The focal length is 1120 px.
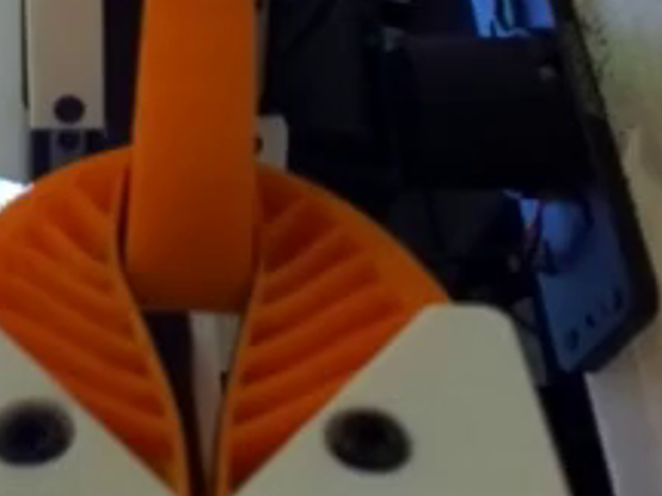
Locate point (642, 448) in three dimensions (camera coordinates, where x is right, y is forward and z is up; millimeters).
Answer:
(104, 414, -67)

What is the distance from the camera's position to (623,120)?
414 millimetres

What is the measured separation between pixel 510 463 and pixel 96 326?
0.159 ft

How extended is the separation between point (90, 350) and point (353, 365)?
30 millimetres

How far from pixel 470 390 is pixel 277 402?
0.80 inches

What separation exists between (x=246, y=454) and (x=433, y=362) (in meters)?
0.02

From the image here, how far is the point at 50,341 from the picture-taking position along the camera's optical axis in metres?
0.13

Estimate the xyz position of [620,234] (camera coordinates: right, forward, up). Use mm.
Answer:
(97, 403, 6)

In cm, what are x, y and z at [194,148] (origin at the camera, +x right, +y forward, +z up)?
(-1.8, 14.3, 1.3)

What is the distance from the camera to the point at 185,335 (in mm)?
146

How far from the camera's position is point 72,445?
11.2 cm

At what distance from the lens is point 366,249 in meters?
0.15

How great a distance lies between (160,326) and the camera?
0.14 metres

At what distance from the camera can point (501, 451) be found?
0.12 m

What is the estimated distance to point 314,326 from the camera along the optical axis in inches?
5.26

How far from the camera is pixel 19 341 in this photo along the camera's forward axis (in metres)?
0.12
